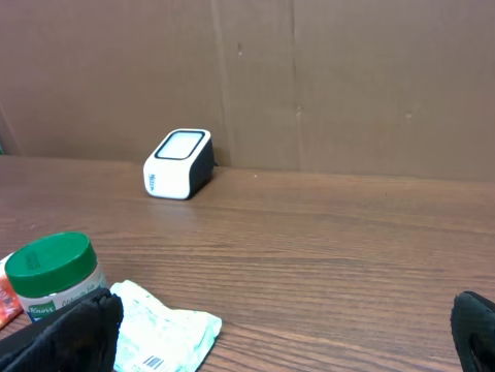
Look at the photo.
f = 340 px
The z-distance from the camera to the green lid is 25.9 cm.
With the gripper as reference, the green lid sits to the left.
